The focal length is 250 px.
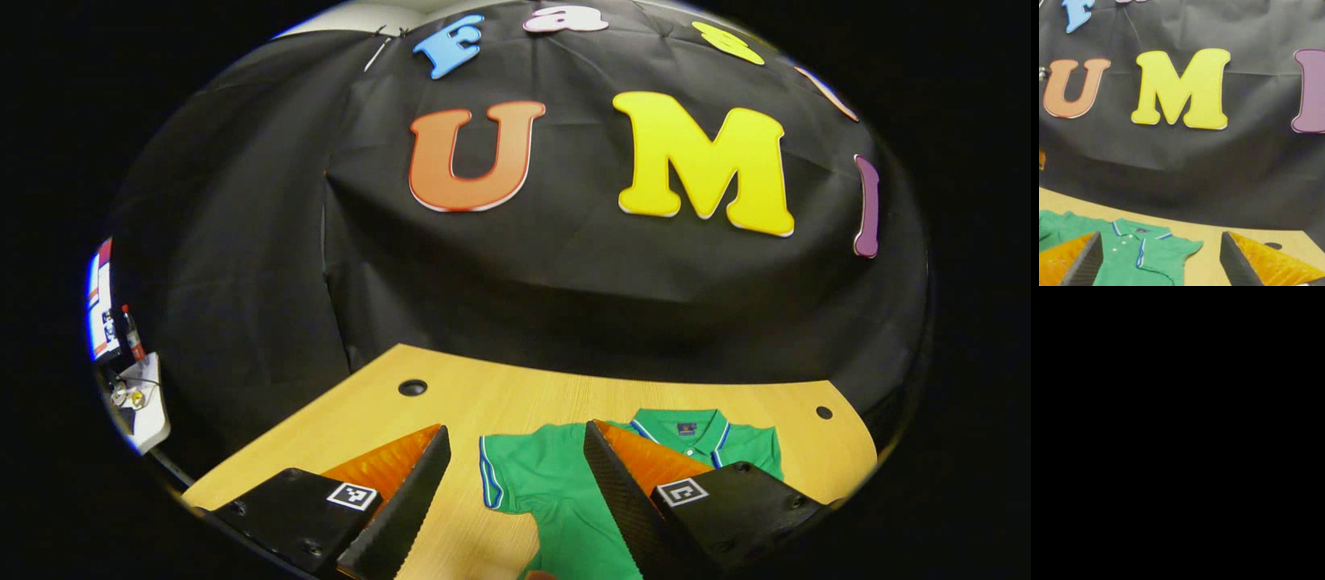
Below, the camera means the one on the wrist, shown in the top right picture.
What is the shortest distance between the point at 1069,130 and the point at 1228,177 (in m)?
0.645

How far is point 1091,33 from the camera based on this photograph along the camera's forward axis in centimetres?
94.7

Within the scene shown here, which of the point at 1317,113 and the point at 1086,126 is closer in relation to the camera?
the point at 1317,113

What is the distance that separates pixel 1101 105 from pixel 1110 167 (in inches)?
10.76

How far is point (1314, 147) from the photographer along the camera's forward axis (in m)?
0.684

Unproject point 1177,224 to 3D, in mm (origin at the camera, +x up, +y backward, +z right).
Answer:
(-299, -730, -12)

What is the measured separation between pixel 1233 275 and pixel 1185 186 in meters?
0.697

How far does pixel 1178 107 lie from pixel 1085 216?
1.688ft

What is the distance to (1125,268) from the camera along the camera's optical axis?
17.50 inches

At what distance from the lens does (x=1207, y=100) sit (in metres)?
0.785

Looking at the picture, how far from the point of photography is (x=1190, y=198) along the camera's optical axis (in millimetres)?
807

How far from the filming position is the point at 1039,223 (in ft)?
1.823

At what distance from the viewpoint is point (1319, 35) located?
665mm

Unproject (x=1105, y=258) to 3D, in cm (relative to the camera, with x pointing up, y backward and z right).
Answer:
(-30.3, -47.4, -16.9)

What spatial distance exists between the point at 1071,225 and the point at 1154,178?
0.346 metres

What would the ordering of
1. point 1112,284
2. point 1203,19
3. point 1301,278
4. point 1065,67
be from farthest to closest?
point 1065,67, point 1203,19, point 1112,284, point 1301,278

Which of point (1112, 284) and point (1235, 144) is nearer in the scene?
point (1112, 284)

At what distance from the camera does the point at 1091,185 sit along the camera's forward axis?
0.886 m

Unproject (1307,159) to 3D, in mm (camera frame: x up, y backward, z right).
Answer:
(-64, -693, 402)

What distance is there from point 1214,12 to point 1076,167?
0.886 meters

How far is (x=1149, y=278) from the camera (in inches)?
16.36

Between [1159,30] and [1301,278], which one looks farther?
[1159,30]

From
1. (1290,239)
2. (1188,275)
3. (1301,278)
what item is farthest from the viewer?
(1290,239)
